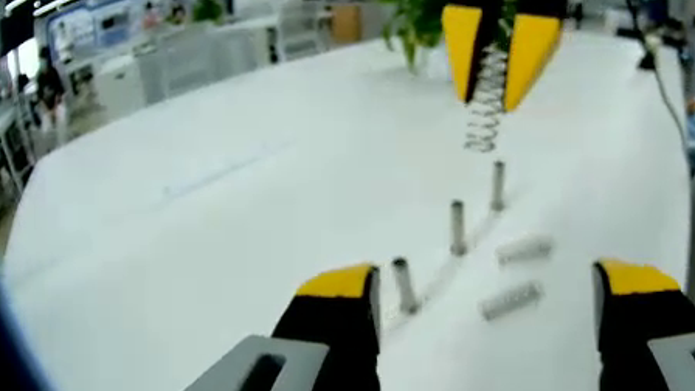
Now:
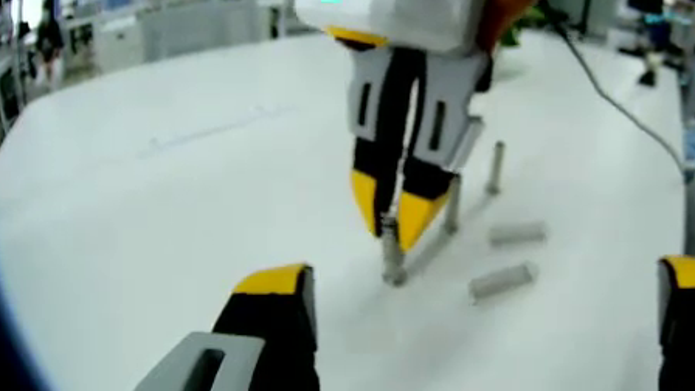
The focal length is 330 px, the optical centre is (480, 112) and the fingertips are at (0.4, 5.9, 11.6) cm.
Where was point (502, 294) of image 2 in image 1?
[511, 313]
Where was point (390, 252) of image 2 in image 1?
[404, 282]
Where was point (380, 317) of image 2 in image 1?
[399, 344]
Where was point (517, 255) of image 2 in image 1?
[523, 272]
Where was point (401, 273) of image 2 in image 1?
[415, 301]
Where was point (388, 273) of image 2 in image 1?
[404, 303]
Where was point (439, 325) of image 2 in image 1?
[454, 347]
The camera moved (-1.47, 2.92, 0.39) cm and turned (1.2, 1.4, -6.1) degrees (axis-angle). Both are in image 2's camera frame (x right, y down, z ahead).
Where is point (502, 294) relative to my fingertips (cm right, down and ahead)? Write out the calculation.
Match in image 1: (511, 313)
Lens distortion: too large to triangulate
Depth by eye ≈ 22.0 cm
Right of the camera ≈ 1.7 cm
Down from the camera ≈ 13.6 cm
From the fingertips = (right, down, depth) - fingertips = (1.7, 13.6, 22.0) - (0.4, 5.9, 11.6) = (1.3, 7.7, 10.4) cm
Would closing now pinch that exact spot? no
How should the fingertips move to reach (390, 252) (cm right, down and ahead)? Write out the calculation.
Match in image 1: (404, 282)
Lens distortion: too large to triangulate
Depth by eye ≈ 20.1 cm
Right of the camera ≈ -6.0 cm
Down from the camera ≈ 9.3 cm
From the fingertips = (right, down, depth) - fingertips = (-6.0, 9.3, 20.1) - (0.4, 5.9, 11.6) = (-6.4, 3.4, 8.5) cm
Would closing now pinch that exact spot? no
